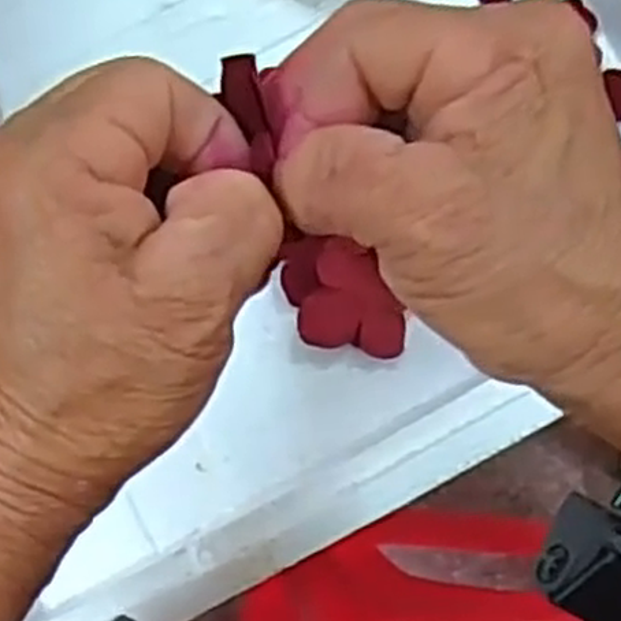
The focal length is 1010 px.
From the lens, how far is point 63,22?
0.486 meters

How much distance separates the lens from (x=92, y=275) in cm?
20.5

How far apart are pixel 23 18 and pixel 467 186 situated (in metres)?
0.332

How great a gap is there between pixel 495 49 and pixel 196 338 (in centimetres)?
9.0

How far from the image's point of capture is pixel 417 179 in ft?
0.724

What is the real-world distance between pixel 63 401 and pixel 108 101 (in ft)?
0.217

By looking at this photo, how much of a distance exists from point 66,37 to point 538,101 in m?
0.319

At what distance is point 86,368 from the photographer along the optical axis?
0.671 ft

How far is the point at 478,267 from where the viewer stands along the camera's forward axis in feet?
0.726

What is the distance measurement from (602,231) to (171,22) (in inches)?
12.34

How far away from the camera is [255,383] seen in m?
0.457

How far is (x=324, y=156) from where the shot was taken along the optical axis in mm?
235

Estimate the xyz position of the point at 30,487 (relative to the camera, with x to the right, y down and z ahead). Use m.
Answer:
(-0.060, 0.038, 0.209)

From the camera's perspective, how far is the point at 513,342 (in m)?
0.231

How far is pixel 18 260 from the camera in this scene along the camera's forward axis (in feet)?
0.676

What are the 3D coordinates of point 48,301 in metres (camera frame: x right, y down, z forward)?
(-0.054, -0.002, 0.205)

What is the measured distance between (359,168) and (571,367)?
6.5 centimetres

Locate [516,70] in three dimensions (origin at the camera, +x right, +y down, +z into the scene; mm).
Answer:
(42, -50, 227)
